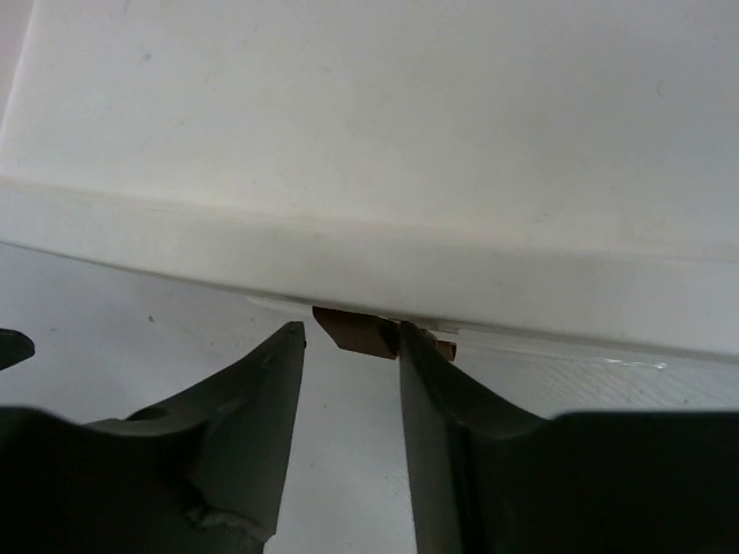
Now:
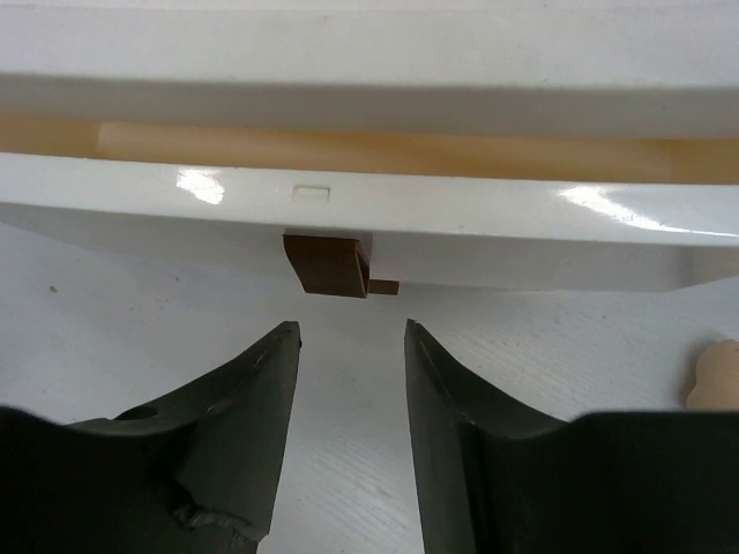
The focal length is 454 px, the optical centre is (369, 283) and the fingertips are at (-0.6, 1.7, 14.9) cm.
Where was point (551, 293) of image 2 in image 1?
[626, 368]
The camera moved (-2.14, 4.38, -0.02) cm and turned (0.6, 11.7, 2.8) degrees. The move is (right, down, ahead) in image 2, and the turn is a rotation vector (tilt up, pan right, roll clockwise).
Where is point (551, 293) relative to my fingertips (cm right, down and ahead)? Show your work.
Same point in image 1: (626, 368)
Lens distortion: small
With the camera's turn undone = (626, 368) rotated by (-0.6, -11.7, -2.8) degrees = (519, 356)
Shift in y = 356 - 293 = 63 px
Pixels from centre = 356 - 283 = 73 px
Depth = (focal length * move down - pixels from centre * move ahead) / shift = (454 * 4.38 - 73 * (-0.02)) / 63 = (1988.52 - (-1.46)) / 63 = 1989.98 / 63 = 31.6 cm
Right of the camera = (x - centre x) * depth / focal length = (551 - 369) * 31.6 / 454 = 12.7 cm
Down from the camera = (y - centre y) * depth / focal length = (293 - 283) * 31.6 / 454 = 0.7 cm
From the fingertips = (right, down, depth) - fingertips = (12.7, 0.7, 31.6) - (-0.6, 1.7, 14.9) = (13.3, -1.0, 16.7) cm
Between the fingers? no
